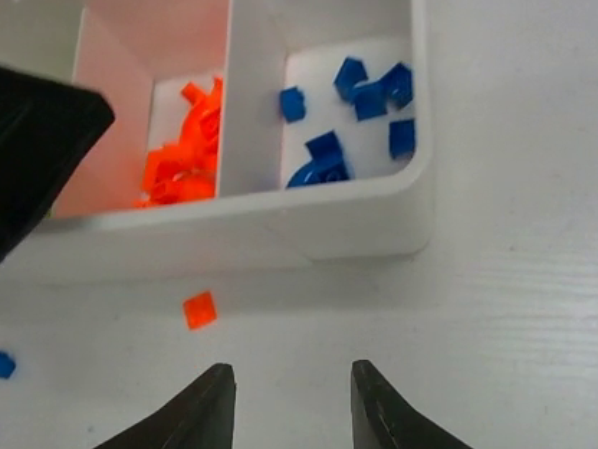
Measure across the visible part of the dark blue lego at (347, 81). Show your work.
Actual size ~ 1.9 cm
Edge pixels: (339, 92), (361, 62)
Size in the image = sqrt((361 - 339)**2 + (92 - 62)**2) = 37 px
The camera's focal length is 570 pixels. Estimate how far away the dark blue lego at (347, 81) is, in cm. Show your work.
Distance = focal length * actual size / size in the image = 570 * 1.9 / 37 = 29.3 cm
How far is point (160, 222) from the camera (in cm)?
20.6
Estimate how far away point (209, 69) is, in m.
0.329
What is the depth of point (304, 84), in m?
0.304
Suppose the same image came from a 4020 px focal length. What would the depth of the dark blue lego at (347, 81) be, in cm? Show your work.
Distance = focal length * actual size / size in the image = 4020 * 1.9 / 37 = 206.4 cm
